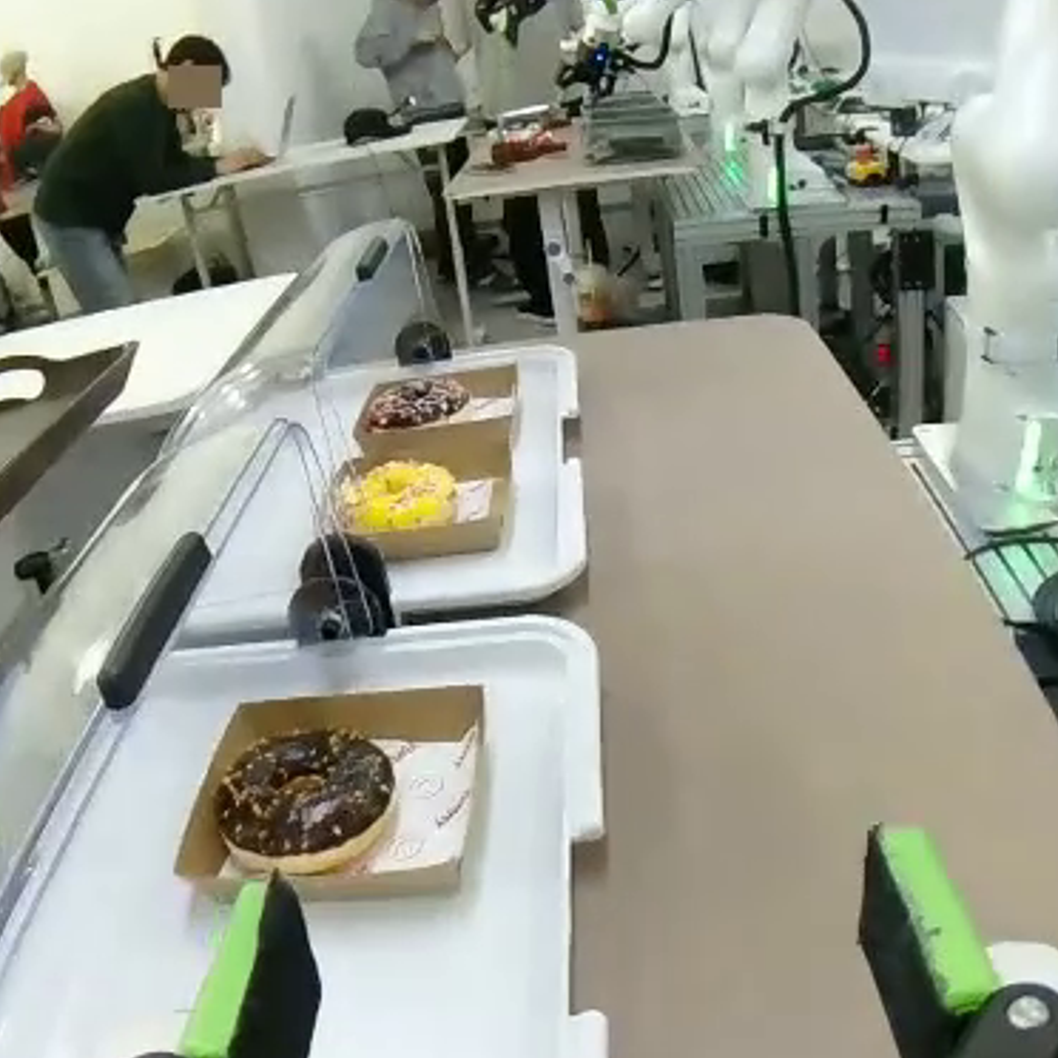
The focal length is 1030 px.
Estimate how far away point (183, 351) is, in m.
1.376
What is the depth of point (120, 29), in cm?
364.7
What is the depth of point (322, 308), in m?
0.696
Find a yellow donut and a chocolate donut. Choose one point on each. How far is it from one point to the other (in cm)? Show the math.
Yellow donut: at (399, 496), depth ≈ 75.6 cm
Chocolate donut: at (305, 800), depth ≈ 49.3 cm
Offset across the image ≈ 17.0 cm
Depth offset = 75.6 - 49.3 = 26.3 cm
Total distance = √(offset across the image² + depth offset²) = √(17.0² + 26.3²) = 31.3 cm
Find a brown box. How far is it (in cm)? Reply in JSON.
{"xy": [430, 729], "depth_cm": 55.4}
